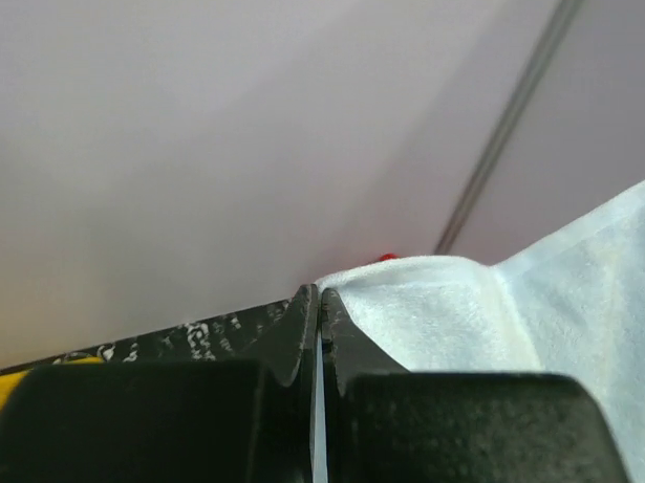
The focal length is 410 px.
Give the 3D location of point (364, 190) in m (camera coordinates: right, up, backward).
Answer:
(0.085, 0.103, -0.825)

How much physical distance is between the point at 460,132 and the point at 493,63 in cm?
14.1

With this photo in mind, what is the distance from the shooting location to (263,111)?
0.61 metres

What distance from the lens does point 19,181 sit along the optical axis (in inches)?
20.03

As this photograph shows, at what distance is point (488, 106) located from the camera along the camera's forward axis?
0.84 meters

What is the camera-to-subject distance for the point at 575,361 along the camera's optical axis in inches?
8.78

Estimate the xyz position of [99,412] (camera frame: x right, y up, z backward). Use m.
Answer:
(-0.017, -0.013, -0.031)

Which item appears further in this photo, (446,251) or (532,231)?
(446,251)

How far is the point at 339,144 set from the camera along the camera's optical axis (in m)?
0.72

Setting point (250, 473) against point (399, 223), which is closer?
point (250, 473)

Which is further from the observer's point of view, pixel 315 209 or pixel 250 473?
pixel 315 209

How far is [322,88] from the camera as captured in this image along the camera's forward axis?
0.63m

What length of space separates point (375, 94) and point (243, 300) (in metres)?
0.49

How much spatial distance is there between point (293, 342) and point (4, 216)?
59.7 cm

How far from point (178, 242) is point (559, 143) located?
0.75 meters

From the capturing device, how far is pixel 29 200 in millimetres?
530

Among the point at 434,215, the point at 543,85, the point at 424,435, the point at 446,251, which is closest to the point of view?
the point at 424,435

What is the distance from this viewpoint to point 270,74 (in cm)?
57.7

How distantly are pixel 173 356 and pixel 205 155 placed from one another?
1.301ft

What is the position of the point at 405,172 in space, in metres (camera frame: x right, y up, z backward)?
(0.172, 0.143, -0.849)

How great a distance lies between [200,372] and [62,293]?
0.74 meters

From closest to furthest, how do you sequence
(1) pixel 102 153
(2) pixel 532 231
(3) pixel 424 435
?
(3) pixel 424 435 < (1) pixel 102 153 < (2) pixel 532 231

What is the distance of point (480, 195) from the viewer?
978 mm
